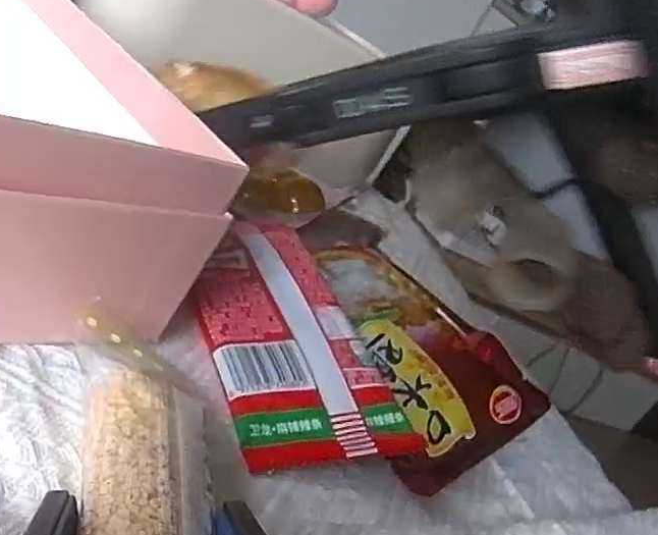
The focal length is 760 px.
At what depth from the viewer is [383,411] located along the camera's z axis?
0.255 m

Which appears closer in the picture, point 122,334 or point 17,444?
point 17,444

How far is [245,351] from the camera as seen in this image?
250 mm

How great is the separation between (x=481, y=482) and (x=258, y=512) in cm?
13.0

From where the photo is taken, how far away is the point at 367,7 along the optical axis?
1133 millimetres

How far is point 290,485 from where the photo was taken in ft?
0.730

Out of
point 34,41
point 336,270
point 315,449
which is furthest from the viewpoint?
point 336,270

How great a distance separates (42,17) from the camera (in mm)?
285

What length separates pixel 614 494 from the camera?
1.297 feet

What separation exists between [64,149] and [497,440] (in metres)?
0.198

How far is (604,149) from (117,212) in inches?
6.35

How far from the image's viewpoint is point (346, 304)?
30.9 centimetres

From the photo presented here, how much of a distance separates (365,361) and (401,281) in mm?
84

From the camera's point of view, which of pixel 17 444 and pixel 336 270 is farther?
pixel 336 270

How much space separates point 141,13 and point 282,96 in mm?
190

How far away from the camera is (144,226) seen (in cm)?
19.9

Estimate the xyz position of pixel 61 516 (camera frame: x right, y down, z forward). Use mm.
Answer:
(-47, 45, 126)

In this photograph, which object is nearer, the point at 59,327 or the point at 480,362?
the point at 59,327

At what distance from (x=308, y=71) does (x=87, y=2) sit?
0.134 m

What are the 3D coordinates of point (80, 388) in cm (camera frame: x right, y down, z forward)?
(-6.8, 3.3, 20.0)

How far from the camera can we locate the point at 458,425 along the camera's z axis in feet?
0.910

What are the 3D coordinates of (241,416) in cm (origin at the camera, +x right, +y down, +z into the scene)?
(-2.6, 4.5, 22.8)

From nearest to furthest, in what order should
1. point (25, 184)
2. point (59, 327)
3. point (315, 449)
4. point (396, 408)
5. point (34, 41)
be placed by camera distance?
point (25, 184), point (59, 327), point (315, 449), point (396, 408), point (34, 41)
